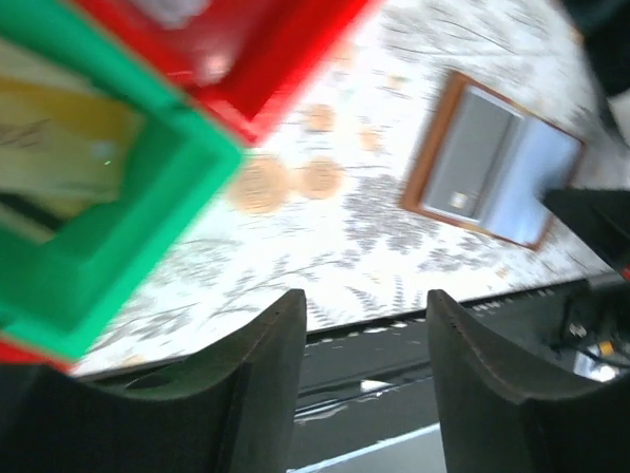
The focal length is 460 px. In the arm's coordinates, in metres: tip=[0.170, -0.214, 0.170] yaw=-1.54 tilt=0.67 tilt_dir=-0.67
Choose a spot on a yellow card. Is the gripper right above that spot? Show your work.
Yellow card: pixel (21, 135)
Where the gripper would land: (253, 180)
Gap right in the picture ~ -0.110 m
Gap up in the picture ~ 0.037 m
Picture right, in the arm's axes = (cos(yaw), sin(yaw)) = (cos(-1.54), sin(-1.54)) = (0.031, -1.000)
Picture up, in the arm's axes = (-sin(yaw), cos(yaw)) = (1.000, 0.031)
Move = gap right * picture right + gap up * picture up = -0.110 * (0.031, -1.000) + 0.037 * (1.000, 0.031) = (0.034, 0.111) m
Target = tip + move = (0.170, -0.214) + (0.034, 0.111) = (0.204, -0.103) m
Distance to move = sqrt(0.034**2 + 0.111**2) = 0.116 m
Lined up (within 0.02 m)? 0.116 >= 0.02, so no
